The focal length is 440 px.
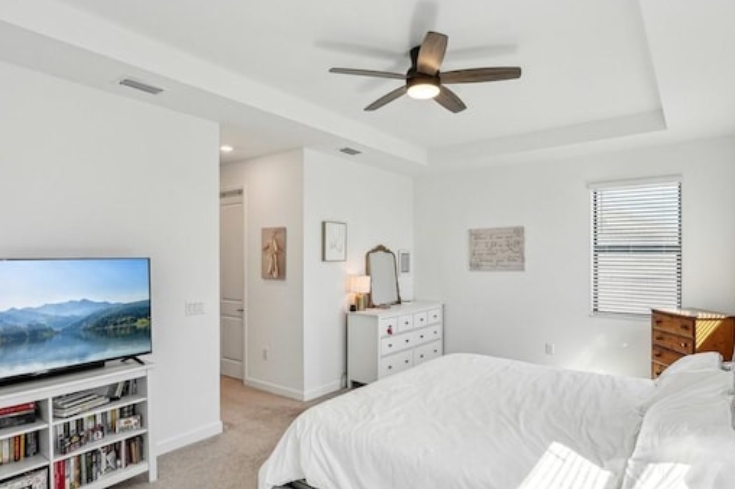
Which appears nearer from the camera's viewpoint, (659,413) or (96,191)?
(659,413)

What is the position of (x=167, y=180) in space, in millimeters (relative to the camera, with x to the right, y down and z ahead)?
(-1476, -471, 3467)

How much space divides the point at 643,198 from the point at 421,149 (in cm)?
242

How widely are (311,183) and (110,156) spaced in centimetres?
189

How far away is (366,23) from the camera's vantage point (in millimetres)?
2518

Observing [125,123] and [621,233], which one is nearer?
[125,123]

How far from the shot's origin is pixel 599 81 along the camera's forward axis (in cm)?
317

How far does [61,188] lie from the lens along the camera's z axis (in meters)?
2.94

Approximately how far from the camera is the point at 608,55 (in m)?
2.77

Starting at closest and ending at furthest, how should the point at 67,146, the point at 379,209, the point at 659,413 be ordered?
the point at 659,413 → the point at 67,146 → the point at 379,209

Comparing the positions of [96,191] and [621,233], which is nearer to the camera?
[96,191]

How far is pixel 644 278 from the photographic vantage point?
13.9 feet

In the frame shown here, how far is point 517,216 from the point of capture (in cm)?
505

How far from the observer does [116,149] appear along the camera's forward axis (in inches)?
126

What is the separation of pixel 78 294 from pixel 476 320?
13.4 feet

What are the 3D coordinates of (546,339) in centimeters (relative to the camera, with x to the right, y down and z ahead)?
(202, 107, 476)

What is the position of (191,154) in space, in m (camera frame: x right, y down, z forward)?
(-1.35, -0.70, 3.62)

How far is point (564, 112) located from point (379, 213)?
2419 mm

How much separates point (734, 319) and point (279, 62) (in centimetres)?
394

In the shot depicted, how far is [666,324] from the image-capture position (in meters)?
3.59

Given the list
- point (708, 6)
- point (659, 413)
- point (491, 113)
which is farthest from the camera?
point (491, 113)

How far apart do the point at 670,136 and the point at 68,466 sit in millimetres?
5123

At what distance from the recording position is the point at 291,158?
469 centimetres
